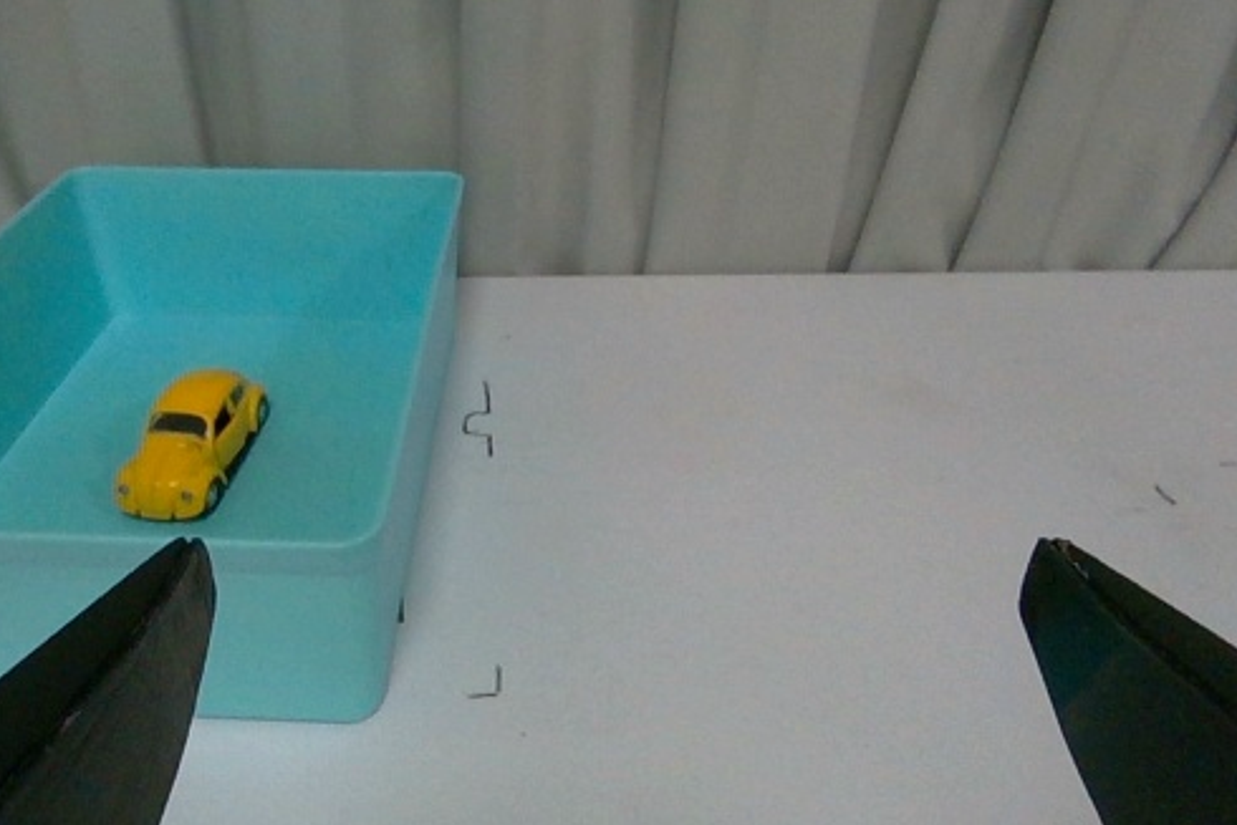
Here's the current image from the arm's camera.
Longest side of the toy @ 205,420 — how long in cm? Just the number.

8.1

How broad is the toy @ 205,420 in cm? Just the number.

4.6

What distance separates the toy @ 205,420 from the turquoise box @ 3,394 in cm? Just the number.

12.7

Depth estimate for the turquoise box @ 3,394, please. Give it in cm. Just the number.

51.1

